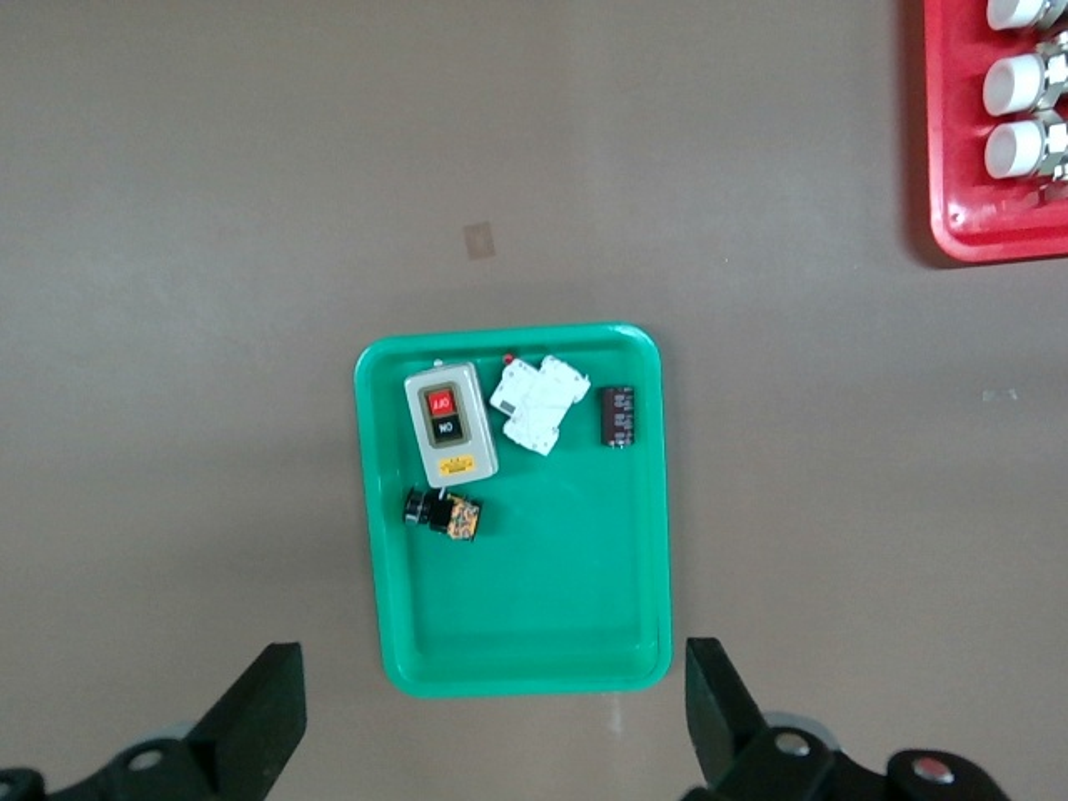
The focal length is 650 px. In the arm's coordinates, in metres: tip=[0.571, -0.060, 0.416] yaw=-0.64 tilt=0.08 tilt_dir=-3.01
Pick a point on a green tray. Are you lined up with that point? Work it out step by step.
Green tray: pixel (509, 339)
Going straight down, the gripper lands at: (553, 415)
Offset right in the image ~ -0.036 m
Offset up in the image ~ 0.064 m
Image right, in the arm's axes = (cos(yaw), sin(yaw)) = (cos(-0.64), sin(-0.64)) = (0.802, -0.597)
Image up, in the arm's axes = (-sin(yaw), cos(yaw)) = (0.597, 0.802)
Move = offset right * image right + offset up * image up = -0.036 * (0.802, -0.597) + 0.064 * (0.597, 0.802) = (0.009, 0.073) m
New position = tip + move = (0.571, -0.060) + (0.009, 0.073) = (0.580, 0.013) m
Length of the move = sqrt(0.009**2 + 0.073**2) = 0.074 m
Lined up (within 0.02 m)? 0.074 >= 0.02, so no
